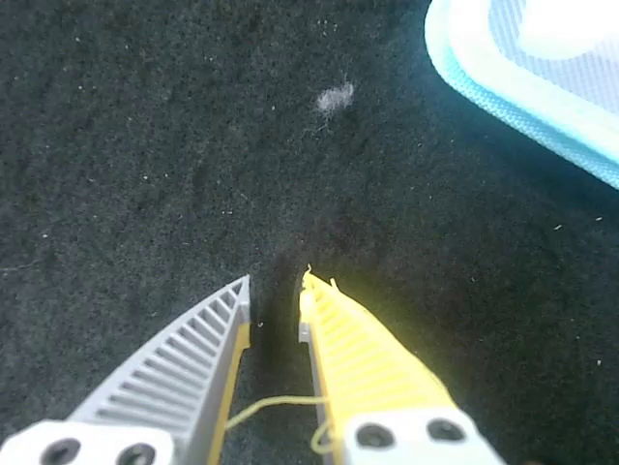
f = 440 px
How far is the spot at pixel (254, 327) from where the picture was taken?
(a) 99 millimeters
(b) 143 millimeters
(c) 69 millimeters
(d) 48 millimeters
(b) 143 millimeters

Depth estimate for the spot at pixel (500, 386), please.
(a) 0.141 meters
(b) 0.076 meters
(a) 0.141 meters

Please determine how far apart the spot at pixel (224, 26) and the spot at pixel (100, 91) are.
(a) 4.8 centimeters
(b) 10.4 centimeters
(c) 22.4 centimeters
(a) 4.8 centimeters

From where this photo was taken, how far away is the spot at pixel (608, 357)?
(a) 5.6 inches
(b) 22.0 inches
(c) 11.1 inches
(a) 5.6 inches

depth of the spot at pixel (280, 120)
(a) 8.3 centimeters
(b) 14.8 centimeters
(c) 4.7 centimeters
(b) 14.8 centimeters

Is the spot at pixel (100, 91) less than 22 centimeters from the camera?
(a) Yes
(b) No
(a) Yes

